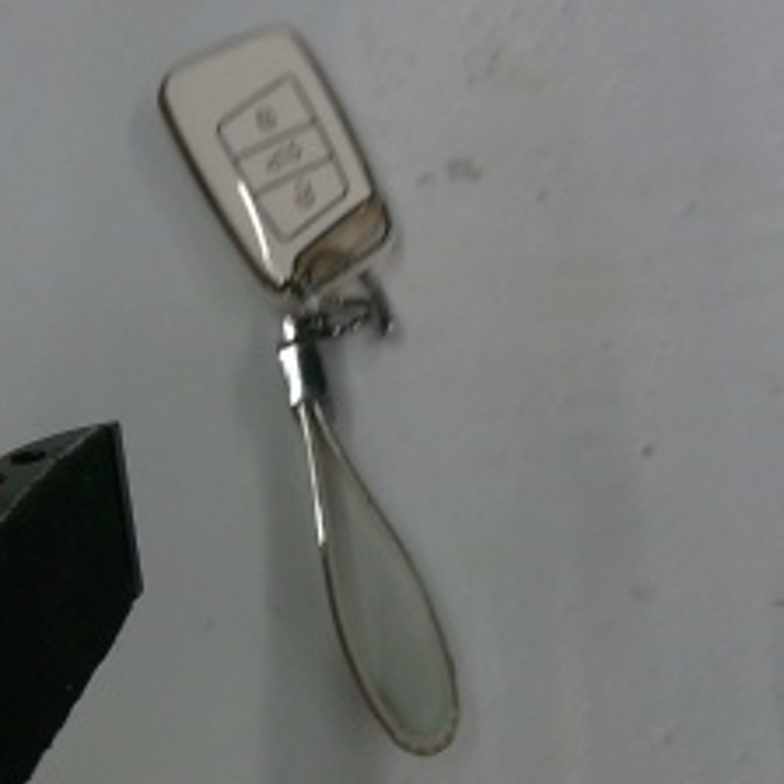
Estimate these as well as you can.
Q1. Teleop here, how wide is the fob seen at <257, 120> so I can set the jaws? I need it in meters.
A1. 0.038 m

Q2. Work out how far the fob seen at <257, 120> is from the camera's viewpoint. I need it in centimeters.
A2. 19.2 cm

